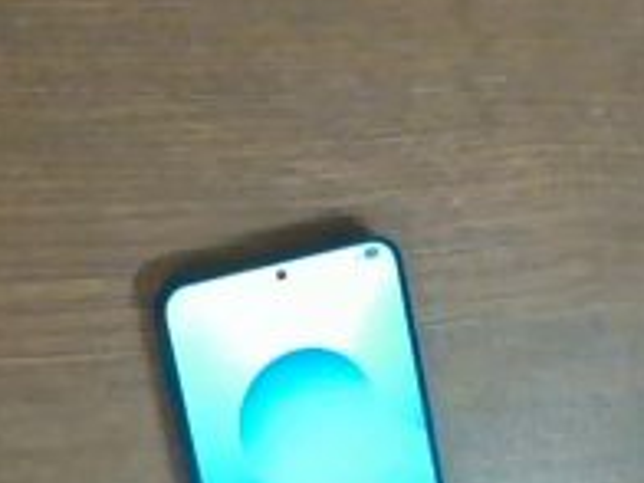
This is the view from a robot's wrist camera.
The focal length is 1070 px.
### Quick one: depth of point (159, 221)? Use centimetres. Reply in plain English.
Point (159, 221) appears at a camera distance of 30.6 cm.

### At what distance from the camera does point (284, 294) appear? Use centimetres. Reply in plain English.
Seen from the camera, point (284, 294) lies at a depth of 31.1 cm.

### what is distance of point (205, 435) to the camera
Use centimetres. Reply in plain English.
The scene depth at point (205, 435) is 30.5 cm.

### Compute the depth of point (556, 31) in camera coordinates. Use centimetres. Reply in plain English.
Measured from the camera, point (556, 31) is 35.0 cm away.

